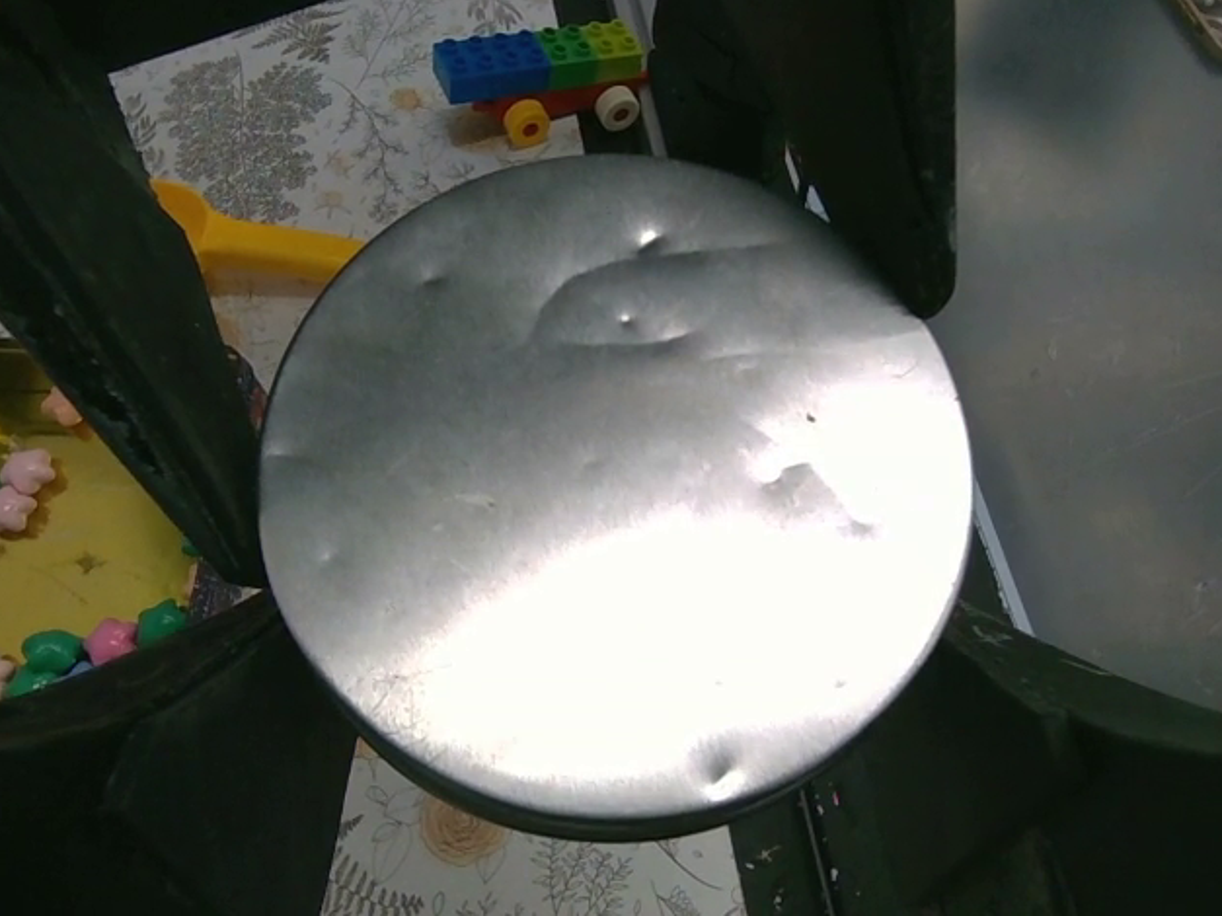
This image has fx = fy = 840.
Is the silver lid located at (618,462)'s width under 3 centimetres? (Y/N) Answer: N.
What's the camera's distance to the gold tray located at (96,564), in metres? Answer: About 0.401 metres.
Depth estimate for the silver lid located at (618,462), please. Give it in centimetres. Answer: About 9.4 centimetres.
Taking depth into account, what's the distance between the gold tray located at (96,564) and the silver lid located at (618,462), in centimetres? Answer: About 40.3 centimetres.
